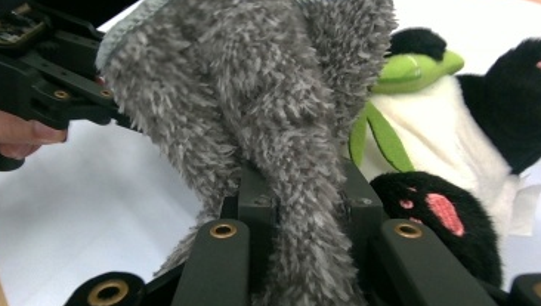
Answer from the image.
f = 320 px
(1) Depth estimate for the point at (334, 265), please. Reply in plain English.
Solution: That's 7.1cm.
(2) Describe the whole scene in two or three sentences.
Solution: A fuzzy grey item hangs in front of the camera, among black gripper parts that reach in from the bottom and left edges. A black and white plush toy with green parts and pink paw pads lies on a white surface to the right. Part of a person's hand shows at the left edge, by a black device.
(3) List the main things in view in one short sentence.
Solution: There is a fuzzy grey item, a black and white plush toy with green parts, black gripper parts with brass-coloured rings, and part of a hand on a white surface.
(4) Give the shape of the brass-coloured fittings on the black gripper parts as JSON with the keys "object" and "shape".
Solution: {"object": "brass-coloured fittings", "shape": "round ring"}
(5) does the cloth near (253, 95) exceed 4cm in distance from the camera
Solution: Yes
